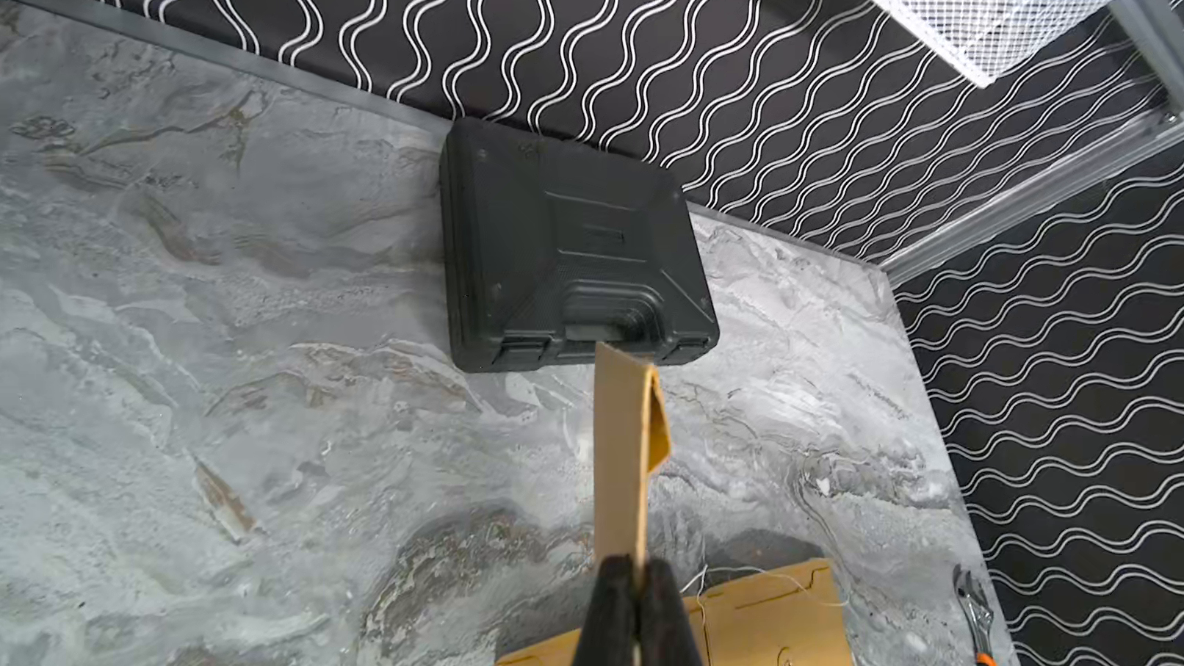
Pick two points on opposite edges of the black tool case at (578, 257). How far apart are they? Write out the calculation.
True size ≈ 18.5 cm
Edge pixels: (574, 143), (583, 362)
Apparent size = √((583 - 574)² + (362 - 143)²) = 219 px
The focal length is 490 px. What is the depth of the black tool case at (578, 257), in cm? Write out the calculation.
Distance = focal length · true size / apparent size = 490 · 18.5 / 219 = 41.4 cm
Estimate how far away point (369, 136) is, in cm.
40.7
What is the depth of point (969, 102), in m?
0.56
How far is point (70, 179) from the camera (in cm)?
29.1
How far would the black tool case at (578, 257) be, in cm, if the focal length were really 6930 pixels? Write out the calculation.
Distance = focal length · true size / apparent size = 6930 · 18.5 / 219 = 585.4 cm
